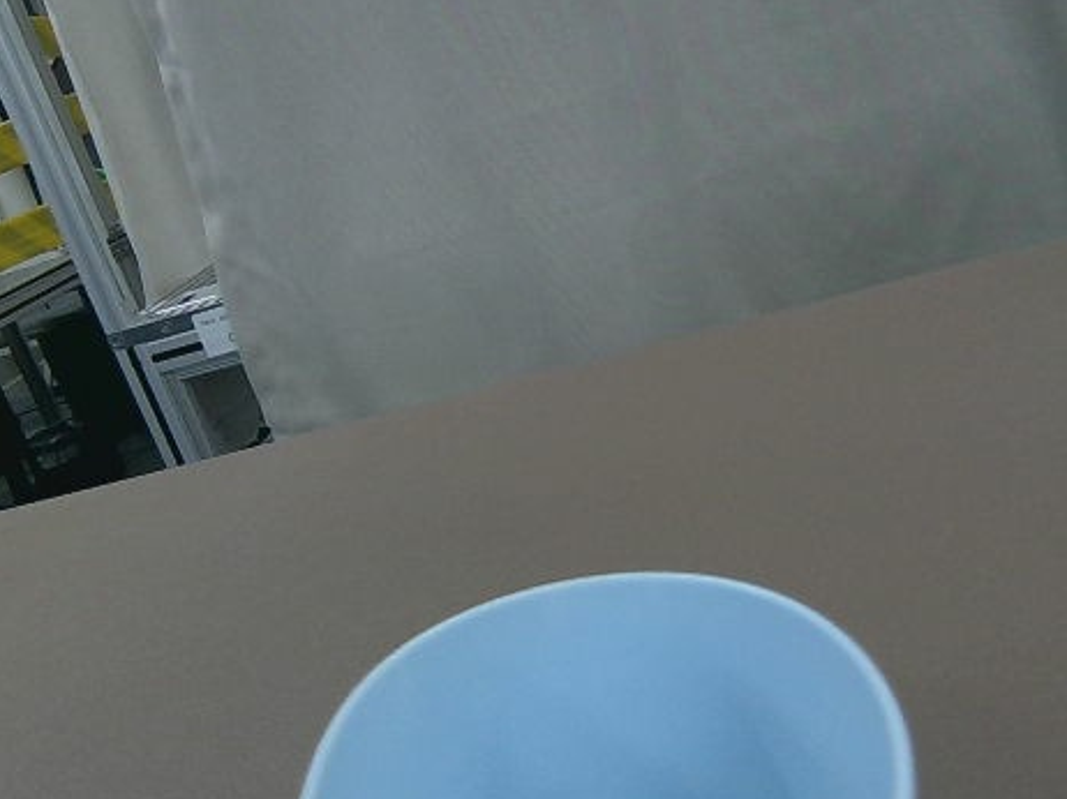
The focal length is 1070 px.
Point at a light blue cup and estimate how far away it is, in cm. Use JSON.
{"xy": [576, 737], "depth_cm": 19.7}
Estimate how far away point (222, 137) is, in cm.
108.4
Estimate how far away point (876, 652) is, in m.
0.26
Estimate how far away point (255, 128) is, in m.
1.08
